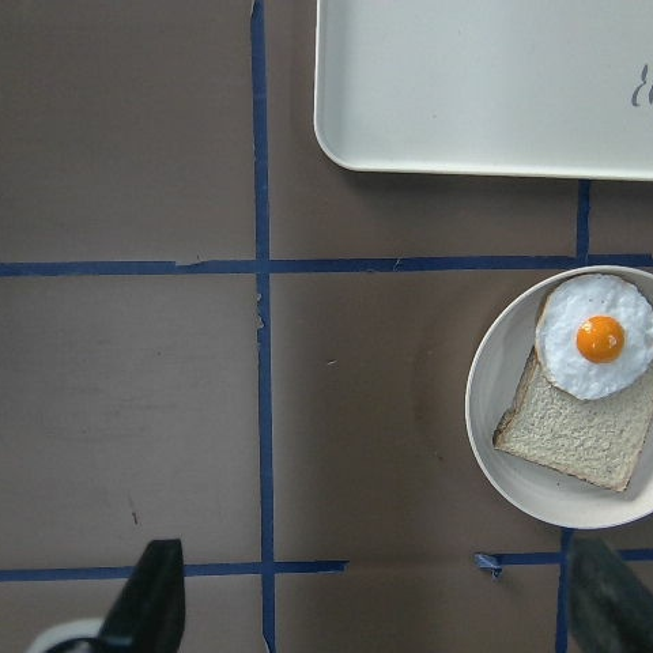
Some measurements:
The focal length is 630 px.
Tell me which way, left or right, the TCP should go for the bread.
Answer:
right
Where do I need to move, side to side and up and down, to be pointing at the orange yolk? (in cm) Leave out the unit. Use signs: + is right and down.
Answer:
+18.2, -1.9
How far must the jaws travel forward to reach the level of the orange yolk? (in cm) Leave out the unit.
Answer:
29.1
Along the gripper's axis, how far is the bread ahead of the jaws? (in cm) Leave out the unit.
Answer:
31.1
